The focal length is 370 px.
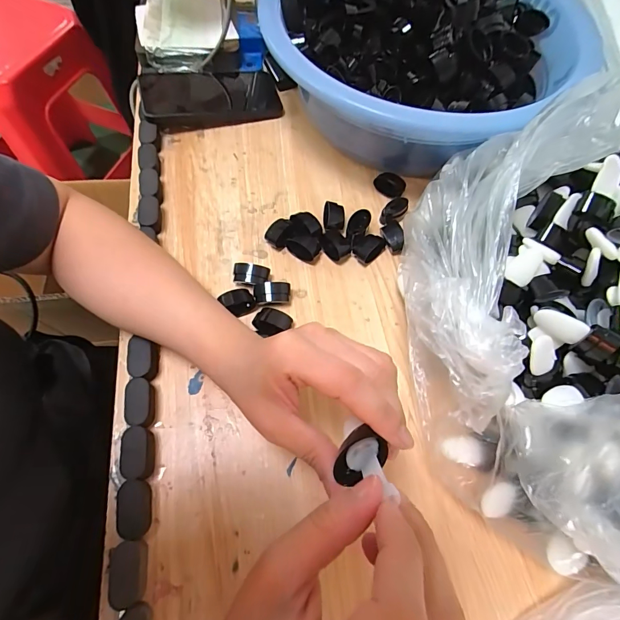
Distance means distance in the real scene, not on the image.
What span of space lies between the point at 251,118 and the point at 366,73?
0.150 meters

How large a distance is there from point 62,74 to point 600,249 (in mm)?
1038

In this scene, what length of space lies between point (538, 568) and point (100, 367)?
47.8 cm

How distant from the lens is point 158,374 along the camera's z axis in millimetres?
317

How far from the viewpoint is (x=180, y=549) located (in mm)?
265

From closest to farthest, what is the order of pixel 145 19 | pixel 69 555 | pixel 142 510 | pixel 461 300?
pixel 461 300 < pixel 142 510 < pixel 69 555 < pixel 145 19

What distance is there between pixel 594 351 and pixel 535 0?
17.97 inches

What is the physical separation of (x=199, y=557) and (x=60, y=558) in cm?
12.4

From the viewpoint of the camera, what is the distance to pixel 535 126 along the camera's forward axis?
27.2cm

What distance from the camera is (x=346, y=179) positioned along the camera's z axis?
1.411ft

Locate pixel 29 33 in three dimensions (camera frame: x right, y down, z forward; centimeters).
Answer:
(-63.4, -62.5, 84.6)

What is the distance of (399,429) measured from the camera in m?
0.176

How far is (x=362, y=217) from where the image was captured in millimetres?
381

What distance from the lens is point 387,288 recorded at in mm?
369

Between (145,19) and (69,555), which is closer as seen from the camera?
(69,555)

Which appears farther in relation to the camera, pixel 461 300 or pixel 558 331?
pixel 558 331

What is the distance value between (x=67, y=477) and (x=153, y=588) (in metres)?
0.129

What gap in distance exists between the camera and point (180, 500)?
0.277 m

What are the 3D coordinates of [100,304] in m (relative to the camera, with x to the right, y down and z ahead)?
(-0.160, -0.004, 0.286)

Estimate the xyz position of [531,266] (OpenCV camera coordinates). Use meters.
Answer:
(0.184, -0.036, 0.311)

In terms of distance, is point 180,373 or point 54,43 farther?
point 54,43

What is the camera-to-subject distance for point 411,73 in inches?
16.72

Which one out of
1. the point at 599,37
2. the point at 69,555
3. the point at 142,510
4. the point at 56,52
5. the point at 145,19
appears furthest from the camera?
the point at 56,52
